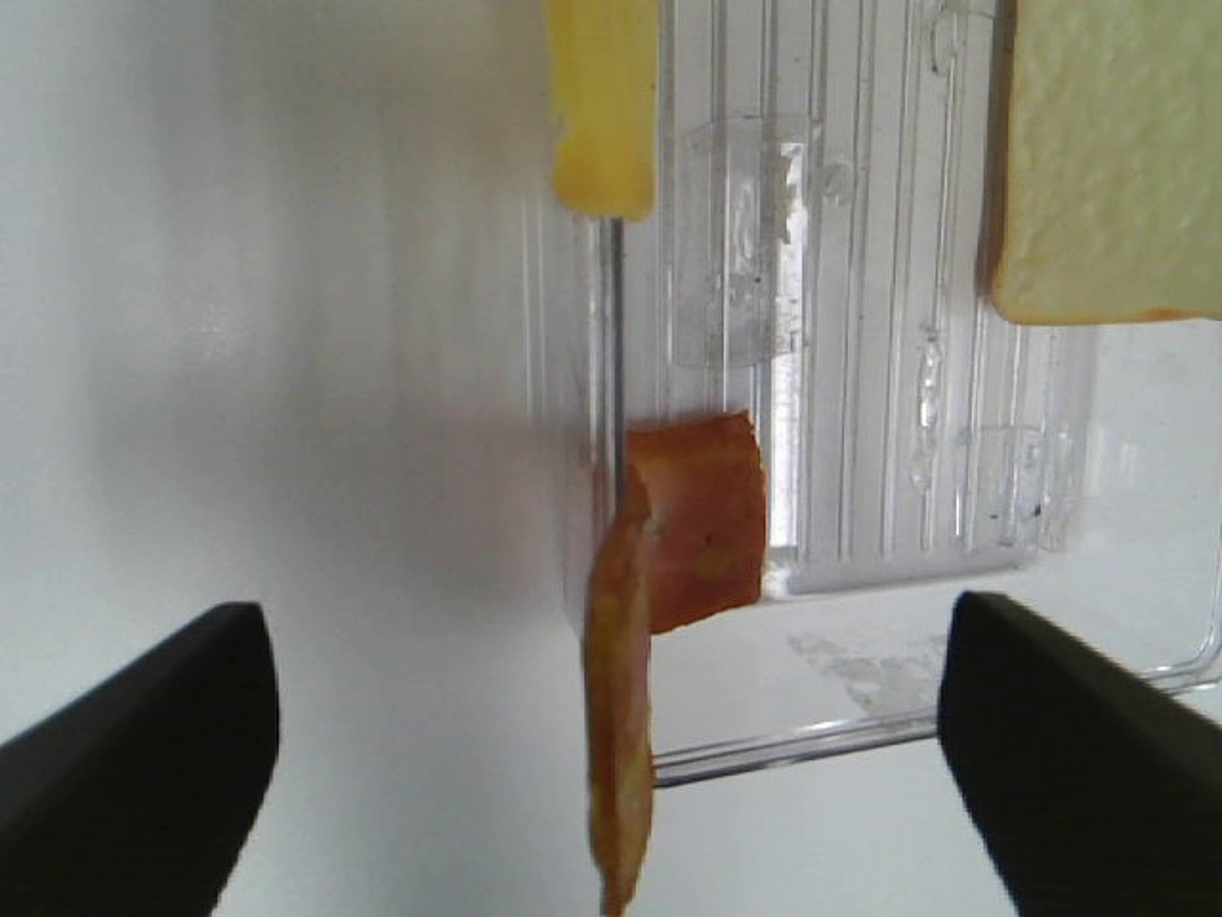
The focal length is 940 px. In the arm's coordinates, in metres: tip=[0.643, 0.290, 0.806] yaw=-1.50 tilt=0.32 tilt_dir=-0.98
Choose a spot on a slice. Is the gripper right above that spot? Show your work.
Slice: at (1114, 148)
Where the gripper would land: (607, 664)
Error right in the picture ≈ 0.112 m
Error up in the picture ≈ 0.070 m
Picture right, in the arm's axes = (cos(yaw), sin(yaw)) = (cos(-1.50), sin(-1.50)) = (0.071, -0.997)
Picture up, in the arm's axes = (-sin(yaw), cos(yaw)) = (0.997, 0.071)
Move = error right * picture right + error up * picture up = 0.112 * (0.071, -0.997) + 0.070 * (0.997, 0.071) = (0.078, -0.107) m
New position = tip + move = (0.643, 0.290) + (0.078, -0.107) = (0.721, 0.183) m
Distance to move = sqrt(0.078^2 + (-0.107)^2) = 0.132 m
Lined up (within 0.02 m)? 0.132 >= 0.02, so no
